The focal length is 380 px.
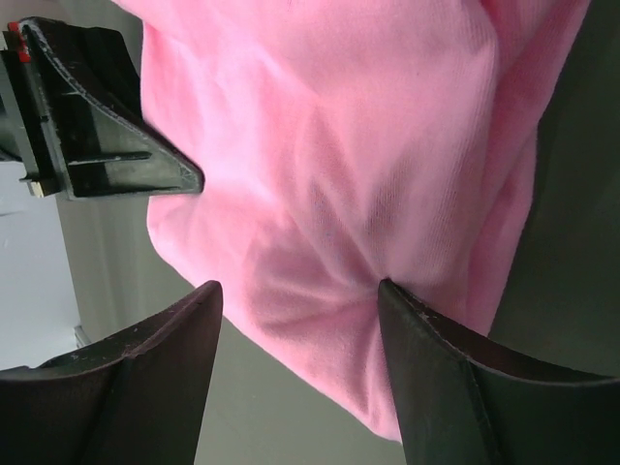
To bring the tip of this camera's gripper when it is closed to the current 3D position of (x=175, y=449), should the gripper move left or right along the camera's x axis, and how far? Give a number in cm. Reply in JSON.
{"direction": "left", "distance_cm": 3.0}

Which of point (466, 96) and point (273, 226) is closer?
point (466, 96)

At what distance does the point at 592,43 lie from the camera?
0.099 meters

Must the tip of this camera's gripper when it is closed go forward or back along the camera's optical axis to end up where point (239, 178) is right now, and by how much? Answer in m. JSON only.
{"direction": "forward", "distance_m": 0.041}

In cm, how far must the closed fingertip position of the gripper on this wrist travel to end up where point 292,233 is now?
2.7

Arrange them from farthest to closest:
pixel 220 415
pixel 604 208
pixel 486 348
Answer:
1. pixel 220 415
2. pixel 604 208
3. pixel 486 348

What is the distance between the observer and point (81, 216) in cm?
52.9

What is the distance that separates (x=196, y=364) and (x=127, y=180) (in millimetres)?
161

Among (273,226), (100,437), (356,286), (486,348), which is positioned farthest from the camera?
(273,226)

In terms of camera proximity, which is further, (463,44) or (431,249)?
(431,249)

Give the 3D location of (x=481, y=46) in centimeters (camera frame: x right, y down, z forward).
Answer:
(4.4, -4.9, 9.7)

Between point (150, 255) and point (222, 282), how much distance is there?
8.06 inches

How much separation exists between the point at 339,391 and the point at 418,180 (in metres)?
0.090

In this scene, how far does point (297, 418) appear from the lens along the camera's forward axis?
245 millimetres

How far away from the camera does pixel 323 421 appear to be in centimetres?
22.7

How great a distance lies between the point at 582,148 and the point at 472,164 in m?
0.032

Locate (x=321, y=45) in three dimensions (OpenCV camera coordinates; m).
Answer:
(0.004, -0.064, 0.126)

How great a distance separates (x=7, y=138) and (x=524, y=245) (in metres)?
0.287

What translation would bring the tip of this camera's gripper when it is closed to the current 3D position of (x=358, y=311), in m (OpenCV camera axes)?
(0.023, 0.010, 0.002)

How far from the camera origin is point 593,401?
44 mm

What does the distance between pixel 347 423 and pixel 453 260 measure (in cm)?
13.6

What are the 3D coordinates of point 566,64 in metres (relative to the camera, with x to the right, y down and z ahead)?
(0.071, -0.048, 0.105)

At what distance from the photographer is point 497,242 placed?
0.399 feet

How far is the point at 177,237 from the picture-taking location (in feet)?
0.731

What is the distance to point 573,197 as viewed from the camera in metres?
0.110

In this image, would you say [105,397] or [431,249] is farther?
[431,249]

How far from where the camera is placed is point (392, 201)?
126mm
